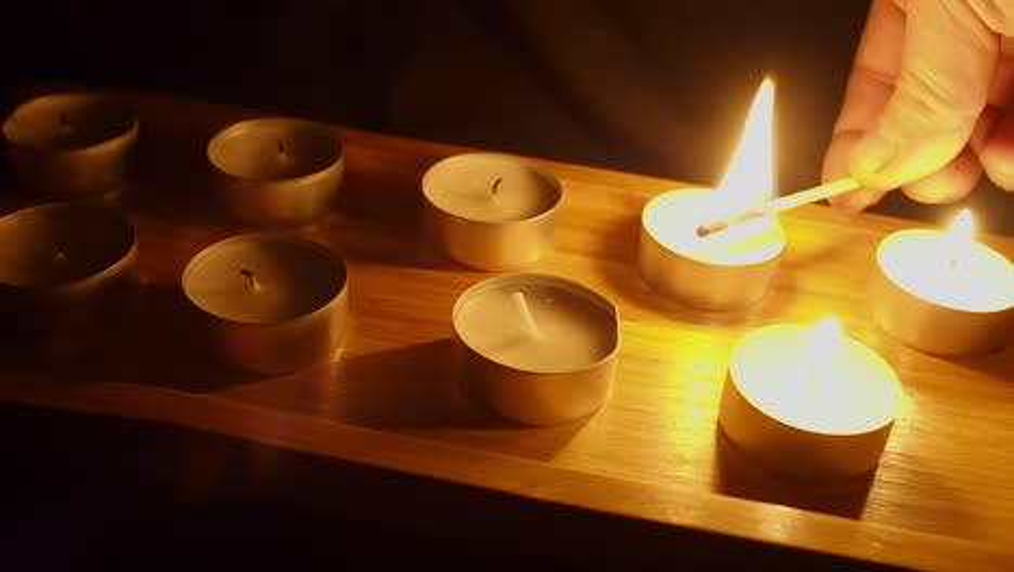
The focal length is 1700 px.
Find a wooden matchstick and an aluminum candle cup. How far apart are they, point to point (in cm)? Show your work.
Wooden matchstick: pixel (783, 204), depth ≈ 42.4 cm
Aluminum candle cup: pixel (809, 404), depth ≈ 38.1 cm
Difference across the image ≈ 4.7 cm
Depth difference = 42.4 - 38.1 = 4.3 cm
Straight-line distance = sqrt(difference across the image^2 + depth difference^2) = sqrt(4.7^2 + 4.3^2) = 6.4 cm
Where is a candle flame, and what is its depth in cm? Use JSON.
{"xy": [752, 157], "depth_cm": 43.3}
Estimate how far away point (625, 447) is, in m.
0.377
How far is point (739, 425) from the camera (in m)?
0.374
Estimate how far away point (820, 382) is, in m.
0.385
